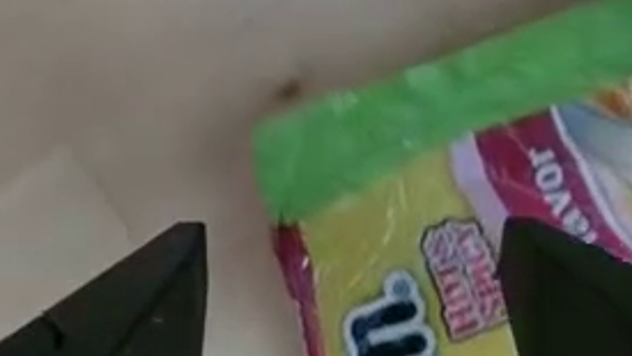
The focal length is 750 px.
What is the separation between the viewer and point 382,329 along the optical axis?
12.7cm

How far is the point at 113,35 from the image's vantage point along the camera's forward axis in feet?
0.36

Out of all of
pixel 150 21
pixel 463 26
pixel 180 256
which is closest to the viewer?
pixel 180 256

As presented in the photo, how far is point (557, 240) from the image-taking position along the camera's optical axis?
3.88 inches

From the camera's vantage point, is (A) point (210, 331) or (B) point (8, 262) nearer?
(B) point (8, 262)

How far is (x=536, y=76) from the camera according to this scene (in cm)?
12.3

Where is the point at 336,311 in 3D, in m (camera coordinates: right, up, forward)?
(0.003, -0.022, 0.126)

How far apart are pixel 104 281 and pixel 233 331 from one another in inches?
2.32

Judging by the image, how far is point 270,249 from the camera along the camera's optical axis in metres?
0.14

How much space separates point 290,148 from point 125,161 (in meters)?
0.03

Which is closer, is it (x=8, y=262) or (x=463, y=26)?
(x=8, y=262)

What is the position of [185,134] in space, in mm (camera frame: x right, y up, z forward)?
(-22, 7, 122)

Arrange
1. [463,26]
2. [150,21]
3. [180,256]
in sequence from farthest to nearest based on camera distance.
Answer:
[463,26]
[150,21]
[180,256]

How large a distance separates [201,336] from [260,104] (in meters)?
0.04

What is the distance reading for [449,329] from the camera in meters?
0.13

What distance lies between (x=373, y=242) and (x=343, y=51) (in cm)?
3.3

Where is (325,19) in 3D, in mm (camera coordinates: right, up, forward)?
(1, 27, 125)

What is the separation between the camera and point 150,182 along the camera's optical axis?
122 mm

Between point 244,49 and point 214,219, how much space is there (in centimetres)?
3.0

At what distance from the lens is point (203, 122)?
123mm

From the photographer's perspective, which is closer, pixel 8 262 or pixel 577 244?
pixel 577 244

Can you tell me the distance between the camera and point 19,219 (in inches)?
4.54

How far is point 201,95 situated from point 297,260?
32mm
